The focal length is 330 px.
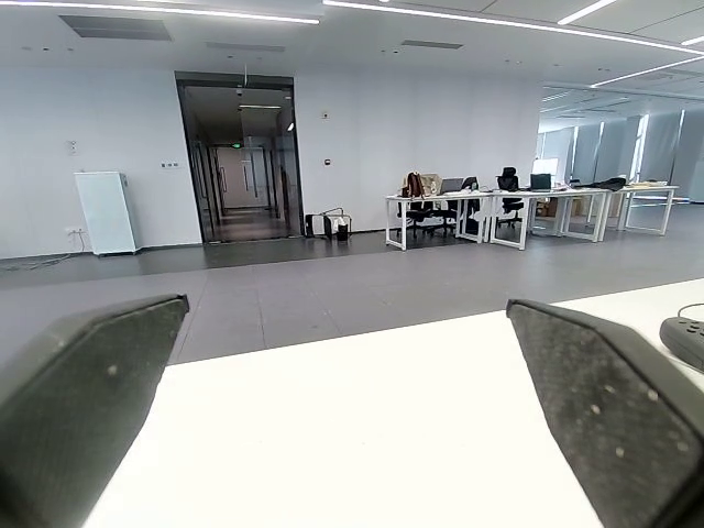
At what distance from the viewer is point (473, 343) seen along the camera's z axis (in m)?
0.441

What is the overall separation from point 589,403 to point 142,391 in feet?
0.317

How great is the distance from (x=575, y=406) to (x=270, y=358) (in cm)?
39.4

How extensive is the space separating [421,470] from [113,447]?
239 millimetres

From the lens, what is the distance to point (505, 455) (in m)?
0.261

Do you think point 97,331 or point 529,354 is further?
point 529,354

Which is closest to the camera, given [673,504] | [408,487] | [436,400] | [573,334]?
[673,504]

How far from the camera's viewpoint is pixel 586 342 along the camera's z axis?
0.066 m

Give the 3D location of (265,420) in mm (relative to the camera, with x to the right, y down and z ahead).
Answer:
(-81, 131, 317)

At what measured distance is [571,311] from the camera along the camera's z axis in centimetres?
7.4

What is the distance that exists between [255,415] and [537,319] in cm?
30.4

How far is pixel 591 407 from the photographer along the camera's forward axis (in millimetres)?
65

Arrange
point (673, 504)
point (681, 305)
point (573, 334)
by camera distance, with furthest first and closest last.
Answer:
1. point (681, 305)
2. point (573, 334)
3. point (673, 504)

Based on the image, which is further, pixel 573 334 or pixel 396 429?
pixel 396 429

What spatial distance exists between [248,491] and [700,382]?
442 mm

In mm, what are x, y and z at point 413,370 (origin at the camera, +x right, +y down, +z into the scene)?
(73, 102, 388)

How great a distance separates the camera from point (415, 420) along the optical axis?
12.05 inches

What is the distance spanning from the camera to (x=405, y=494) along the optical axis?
0.235 metres

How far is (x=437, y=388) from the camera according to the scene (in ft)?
1.150

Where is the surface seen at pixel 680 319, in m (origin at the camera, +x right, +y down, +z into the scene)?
(0.419, 0.047, 0.420)

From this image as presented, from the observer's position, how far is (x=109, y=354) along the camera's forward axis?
66mm

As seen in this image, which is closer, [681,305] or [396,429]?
[396,429]
